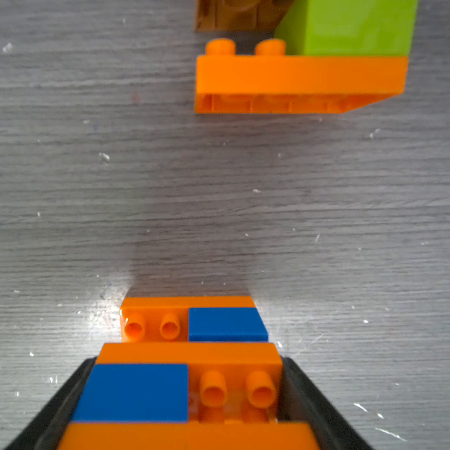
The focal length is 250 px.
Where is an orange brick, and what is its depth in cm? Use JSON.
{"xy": [257, 432], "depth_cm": 6.2}
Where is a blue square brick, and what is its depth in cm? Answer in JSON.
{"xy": [129, 392], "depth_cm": 7.5}
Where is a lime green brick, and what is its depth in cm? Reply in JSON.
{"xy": [322, 27], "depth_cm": 7.3}
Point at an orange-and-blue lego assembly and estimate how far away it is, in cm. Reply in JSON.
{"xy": [194, 385], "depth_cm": 8.4}
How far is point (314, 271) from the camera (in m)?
0.122
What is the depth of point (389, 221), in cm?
11.7
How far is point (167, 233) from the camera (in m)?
0.118
